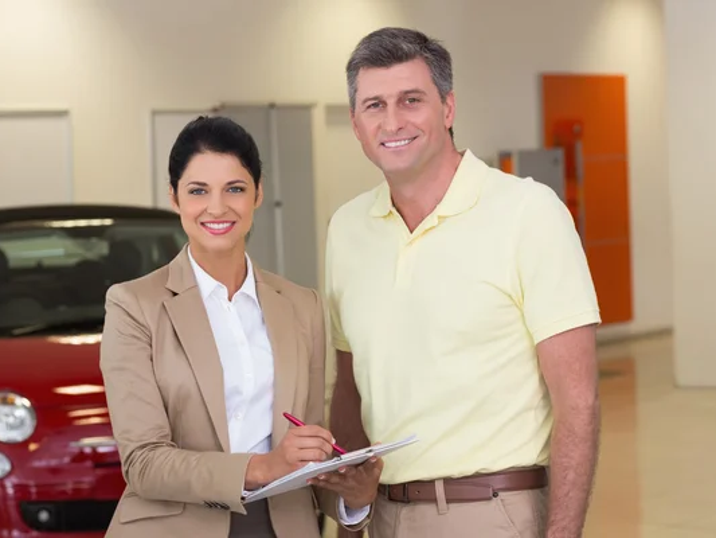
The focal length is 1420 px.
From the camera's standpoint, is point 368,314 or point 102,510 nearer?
point 368,314

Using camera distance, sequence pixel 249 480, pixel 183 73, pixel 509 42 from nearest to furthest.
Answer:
pixel 249 480, pixel 183 73, pixel 509 42

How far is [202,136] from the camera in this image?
8.63 ft

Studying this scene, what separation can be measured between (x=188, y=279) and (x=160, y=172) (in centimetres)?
893

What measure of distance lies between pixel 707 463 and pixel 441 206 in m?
6.27

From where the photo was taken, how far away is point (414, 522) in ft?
8.97

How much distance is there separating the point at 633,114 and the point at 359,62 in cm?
1338

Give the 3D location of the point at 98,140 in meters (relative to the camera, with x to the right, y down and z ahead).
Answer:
(-2.03, -1.00, 11.12)

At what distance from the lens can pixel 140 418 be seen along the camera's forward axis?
99.5 inches

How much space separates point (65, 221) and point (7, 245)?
33cm

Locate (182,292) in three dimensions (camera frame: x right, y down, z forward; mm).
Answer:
(-324, 43, 2622)

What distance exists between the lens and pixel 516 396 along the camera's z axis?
2.69m

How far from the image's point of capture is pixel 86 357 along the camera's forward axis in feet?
18.5

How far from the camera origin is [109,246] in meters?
6.49

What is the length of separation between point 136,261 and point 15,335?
72 centimetres

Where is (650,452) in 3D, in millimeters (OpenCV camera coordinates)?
(1846, 1156, 8973)

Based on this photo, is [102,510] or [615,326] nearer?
[102,510]

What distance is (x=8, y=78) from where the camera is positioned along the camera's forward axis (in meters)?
10.6

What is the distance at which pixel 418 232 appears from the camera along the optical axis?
2.74 metres

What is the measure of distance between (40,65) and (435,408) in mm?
8712

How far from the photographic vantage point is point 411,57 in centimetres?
269

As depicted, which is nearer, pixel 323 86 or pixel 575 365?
pixel 575 365

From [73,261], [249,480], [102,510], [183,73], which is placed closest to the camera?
[249,480]
